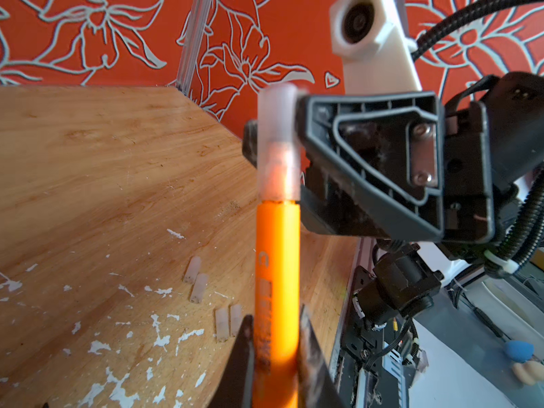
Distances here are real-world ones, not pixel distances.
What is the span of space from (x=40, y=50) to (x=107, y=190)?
1.125ft

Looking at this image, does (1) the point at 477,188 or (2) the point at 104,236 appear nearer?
(1) the point at 477,188

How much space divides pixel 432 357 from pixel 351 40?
536 millimetres

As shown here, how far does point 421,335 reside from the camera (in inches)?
18.44

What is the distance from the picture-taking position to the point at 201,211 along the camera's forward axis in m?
0.422

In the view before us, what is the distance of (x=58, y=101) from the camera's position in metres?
0.440

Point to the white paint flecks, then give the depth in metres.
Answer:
(157,338), 0.263 metres

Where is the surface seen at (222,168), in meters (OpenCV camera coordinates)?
(-0.118, -0.080, 0.544)

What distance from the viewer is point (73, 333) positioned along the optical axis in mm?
234

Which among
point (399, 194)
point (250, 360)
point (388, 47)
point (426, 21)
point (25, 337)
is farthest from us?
point (426, 21)

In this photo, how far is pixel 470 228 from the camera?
10.8 centimetres

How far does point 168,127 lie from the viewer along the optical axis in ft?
1.816

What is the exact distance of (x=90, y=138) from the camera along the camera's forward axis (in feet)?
1.366

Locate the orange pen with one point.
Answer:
(277, 264)

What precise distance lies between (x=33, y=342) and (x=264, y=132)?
299 millimetres

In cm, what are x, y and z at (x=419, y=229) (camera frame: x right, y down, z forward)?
(6.1, 1.0, 9.7)

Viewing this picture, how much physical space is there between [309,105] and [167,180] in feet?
1.383

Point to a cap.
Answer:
[279,148]

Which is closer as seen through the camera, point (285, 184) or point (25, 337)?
point (285, 184)

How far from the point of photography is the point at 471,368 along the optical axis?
1.549ft
